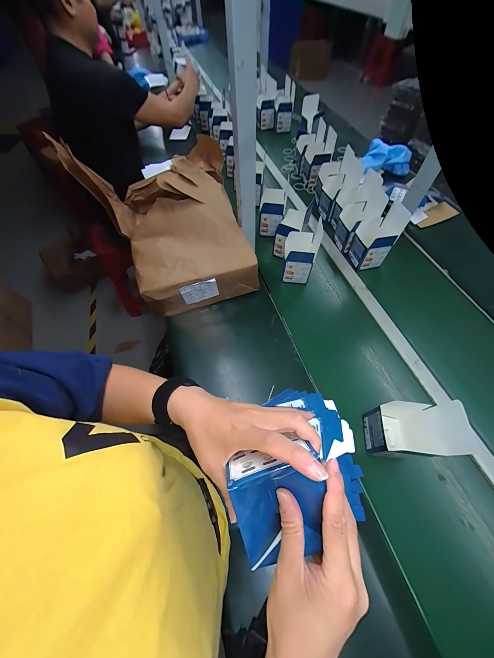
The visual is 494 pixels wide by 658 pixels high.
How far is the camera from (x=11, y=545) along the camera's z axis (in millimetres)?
129

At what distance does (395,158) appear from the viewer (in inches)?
35.88

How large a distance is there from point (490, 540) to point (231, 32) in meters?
0.964

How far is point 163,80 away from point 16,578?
1.556 metres

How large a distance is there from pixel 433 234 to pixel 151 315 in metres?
1.471

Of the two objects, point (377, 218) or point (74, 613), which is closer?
point (74, 613)

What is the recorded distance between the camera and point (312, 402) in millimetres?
492

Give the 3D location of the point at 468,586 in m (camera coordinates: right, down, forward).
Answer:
(0.376, 0.436, 0.406)

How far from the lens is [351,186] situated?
750 mm

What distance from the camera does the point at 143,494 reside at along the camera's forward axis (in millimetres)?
185

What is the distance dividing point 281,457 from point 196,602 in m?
0.139

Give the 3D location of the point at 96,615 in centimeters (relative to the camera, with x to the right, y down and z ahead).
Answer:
(-8.5, 16.3, 13.6)

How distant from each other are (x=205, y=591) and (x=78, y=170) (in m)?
0.912

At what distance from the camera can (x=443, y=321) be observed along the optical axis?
595 mm

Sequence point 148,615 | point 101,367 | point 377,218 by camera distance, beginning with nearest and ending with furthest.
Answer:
point 148,615 → point 101,367 → point 377,218

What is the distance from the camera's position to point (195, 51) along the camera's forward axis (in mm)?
1528

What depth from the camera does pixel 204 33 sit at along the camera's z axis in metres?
1.578

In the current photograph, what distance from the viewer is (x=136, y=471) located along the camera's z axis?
19.0 cm

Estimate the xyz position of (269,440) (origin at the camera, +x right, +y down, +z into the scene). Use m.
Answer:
(0.017, 0.087, 0.185)

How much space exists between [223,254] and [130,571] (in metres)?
0.610

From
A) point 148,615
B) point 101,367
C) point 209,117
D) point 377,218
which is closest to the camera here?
point 148,615

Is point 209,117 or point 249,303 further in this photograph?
point 209,117

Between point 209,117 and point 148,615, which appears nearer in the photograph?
point 148,615
